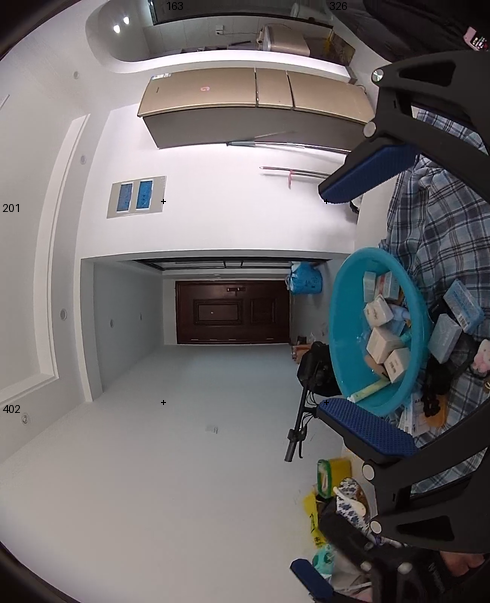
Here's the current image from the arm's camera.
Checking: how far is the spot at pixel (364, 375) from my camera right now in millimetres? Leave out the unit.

500

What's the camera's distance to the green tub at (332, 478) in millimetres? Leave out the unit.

528

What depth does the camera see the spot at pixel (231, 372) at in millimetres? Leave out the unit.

2726

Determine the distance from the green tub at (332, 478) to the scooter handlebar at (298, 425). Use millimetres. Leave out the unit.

342

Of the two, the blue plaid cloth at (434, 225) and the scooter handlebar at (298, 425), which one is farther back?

scooter handlebar

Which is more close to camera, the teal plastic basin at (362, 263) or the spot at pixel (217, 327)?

teal plastic basin at (362, 263)

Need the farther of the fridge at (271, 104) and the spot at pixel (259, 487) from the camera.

fridge at (271, 104)

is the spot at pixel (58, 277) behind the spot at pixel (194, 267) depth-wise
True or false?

False

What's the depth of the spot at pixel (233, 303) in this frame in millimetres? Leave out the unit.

4355

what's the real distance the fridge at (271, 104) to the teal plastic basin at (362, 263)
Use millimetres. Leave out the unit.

1404

